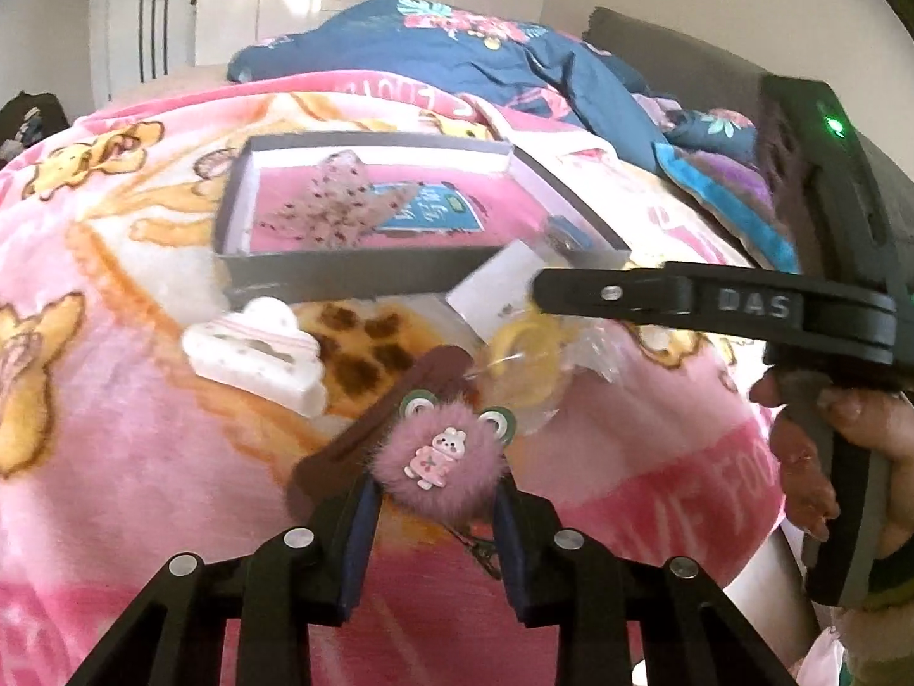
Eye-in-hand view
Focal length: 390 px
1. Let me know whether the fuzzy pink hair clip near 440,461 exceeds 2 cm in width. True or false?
true
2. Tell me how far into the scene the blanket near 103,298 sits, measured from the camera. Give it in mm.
193 mm
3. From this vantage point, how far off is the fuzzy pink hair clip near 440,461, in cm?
10.2 cm
